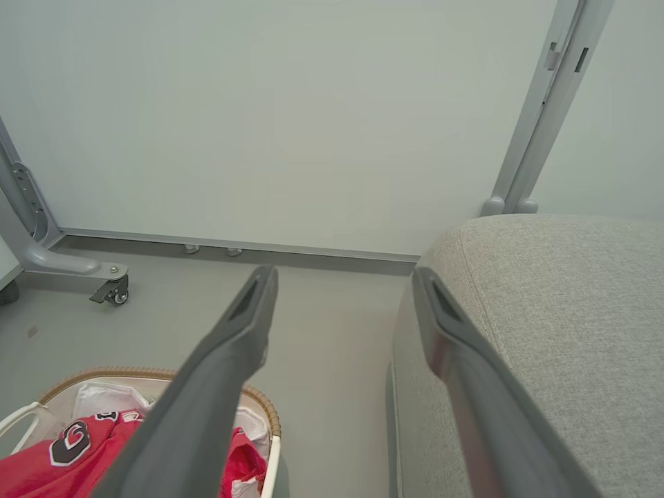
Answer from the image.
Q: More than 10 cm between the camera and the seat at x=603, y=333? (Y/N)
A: Y.
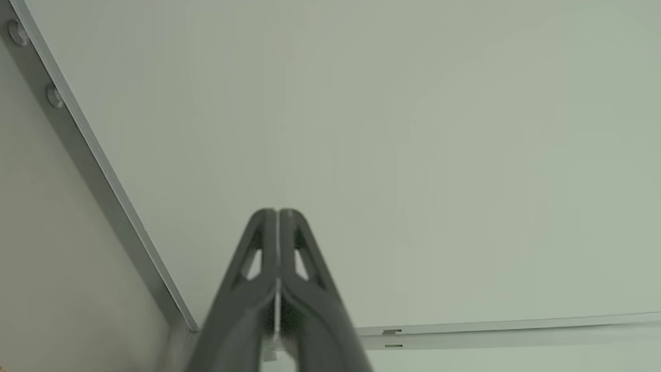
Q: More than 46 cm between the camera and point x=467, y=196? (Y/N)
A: Y.
